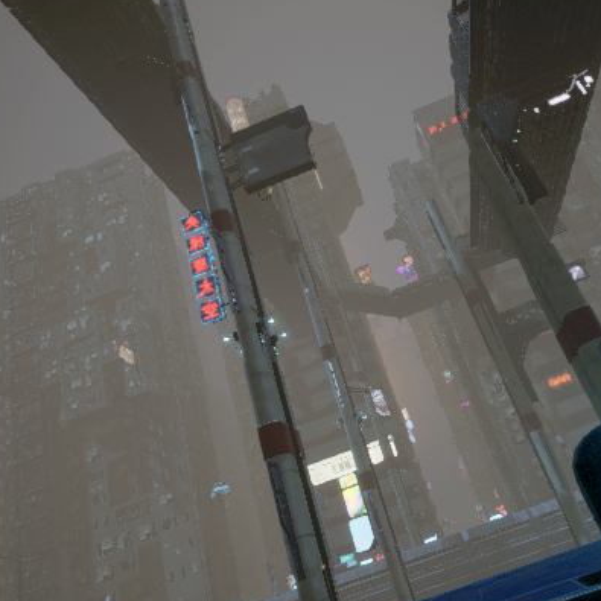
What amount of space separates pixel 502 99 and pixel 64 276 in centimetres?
7769

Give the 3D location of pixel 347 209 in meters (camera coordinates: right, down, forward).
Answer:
(8.24, -14.57, 81.00)

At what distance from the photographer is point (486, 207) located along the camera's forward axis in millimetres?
26461

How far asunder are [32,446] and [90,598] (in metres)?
20.9

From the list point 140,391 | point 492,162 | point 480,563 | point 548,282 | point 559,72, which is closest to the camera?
point 548,282

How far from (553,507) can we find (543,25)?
34195mm

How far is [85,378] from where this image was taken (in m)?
69.4

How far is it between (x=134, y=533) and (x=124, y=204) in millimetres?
50774

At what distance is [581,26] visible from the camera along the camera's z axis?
58.0ft

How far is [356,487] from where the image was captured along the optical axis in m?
29.3

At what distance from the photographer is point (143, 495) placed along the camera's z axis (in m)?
65.6

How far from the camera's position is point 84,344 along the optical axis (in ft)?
240

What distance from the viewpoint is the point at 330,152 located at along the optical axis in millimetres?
78486

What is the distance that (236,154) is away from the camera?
76.4 ft

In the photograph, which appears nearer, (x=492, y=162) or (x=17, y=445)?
(x=492, y=162)

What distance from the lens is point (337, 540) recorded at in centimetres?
5004

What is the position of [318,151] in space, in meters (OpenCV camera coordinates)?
(3.50, -22.99, 79.38)

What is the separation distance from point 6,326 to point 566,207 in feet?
272

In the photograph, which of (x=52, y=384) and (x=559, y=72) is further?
(x=52, y=384)

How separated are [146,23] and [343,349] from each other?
40.2m

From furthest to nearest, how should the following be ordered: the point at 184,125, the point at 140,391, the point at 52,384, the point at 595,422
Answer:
the point at 52,384 → the point at 140,391 → the point at 595,422 → the point at 184,125

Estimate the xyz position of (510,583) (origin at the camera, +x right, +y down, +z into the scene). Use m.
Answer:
(0.87, 1.17, 1.81)

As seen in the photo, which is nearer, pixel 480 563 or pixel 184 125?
pixel 184 125
